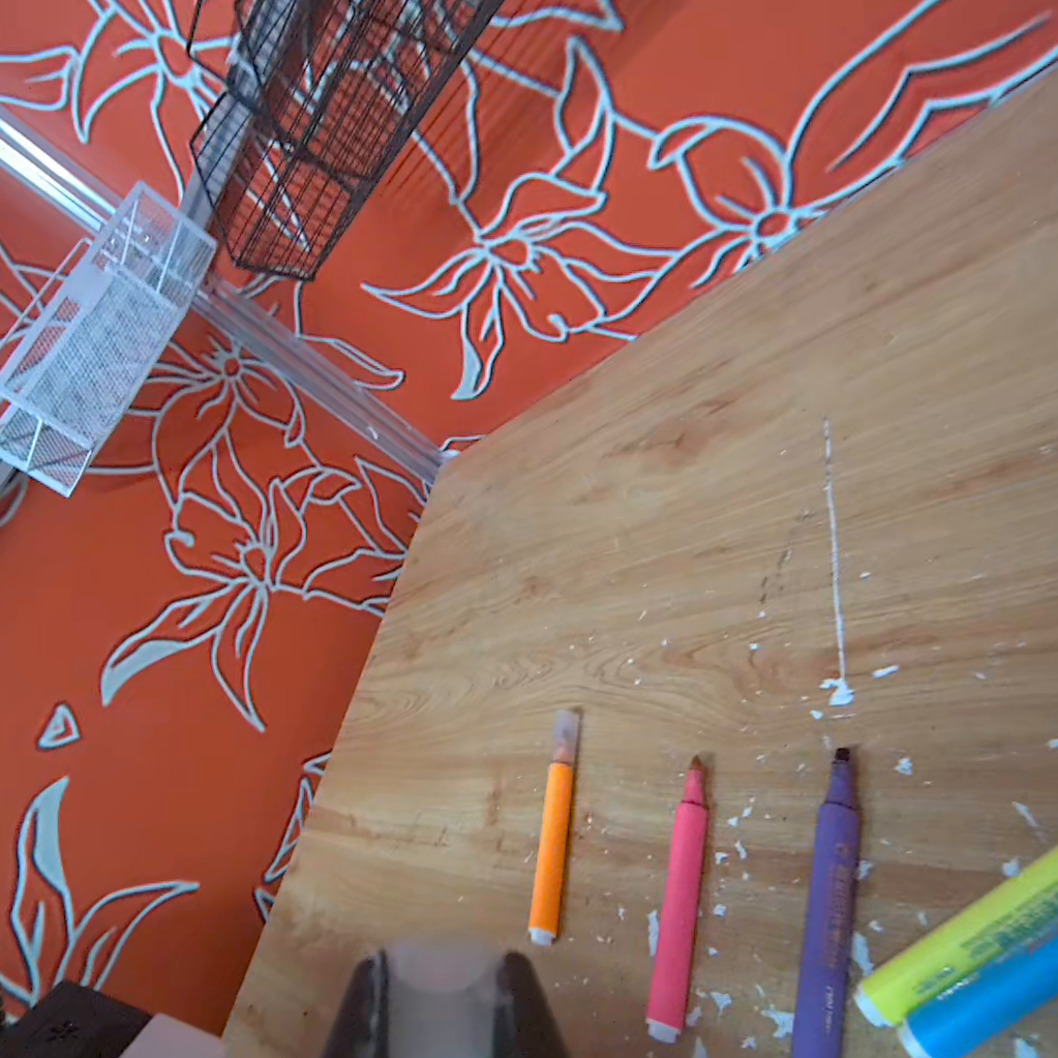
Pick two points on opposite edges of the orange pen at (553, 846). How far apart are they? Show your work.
Physical size ≈ 13.5 cm
Endpoints: (542, 944), (570, 709)
Size in the image = √((570 - 542)² + (944 - 709)²) = 237 px
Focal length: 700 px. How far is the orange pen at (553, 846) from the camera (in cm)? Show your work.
Distance = focal length · physical size / size in the image = 700 · 13.5 / 237 = 39.9 cm
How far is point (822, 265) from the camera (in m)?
0.483
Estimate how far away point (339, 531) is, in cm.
88.8
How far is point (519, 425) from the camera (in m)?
0.789
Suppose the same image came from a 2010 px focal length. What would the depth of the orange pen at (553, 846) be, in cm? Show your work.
Distance = focal length · physical size / size in the image = 2010 · 13.5 / 237 = 114.5 cm
